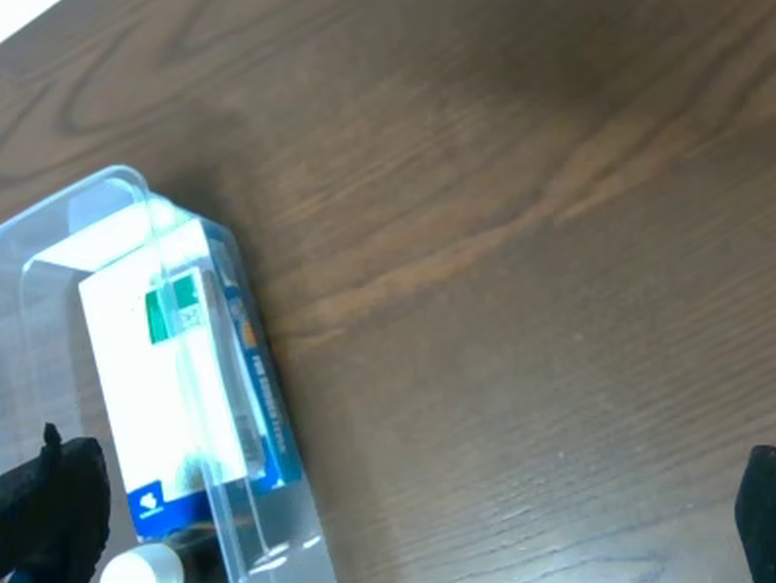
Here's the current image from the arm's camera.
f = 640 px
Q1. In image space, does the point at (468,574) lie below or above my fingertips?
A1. The point at (468,574) appears below the fingertips in the shot.

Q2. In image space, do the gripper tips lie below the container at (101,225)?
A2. Yes.

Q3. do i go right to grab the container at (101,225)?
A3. No.

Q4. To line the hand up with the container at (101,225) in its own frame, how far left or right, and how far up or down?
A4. Move the gripper 19.0 centimeters left and 6.5 centimeters down.

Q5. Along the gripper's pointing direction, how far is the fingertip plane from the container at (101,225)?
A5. 27.5 centimeters in the pointing direction.

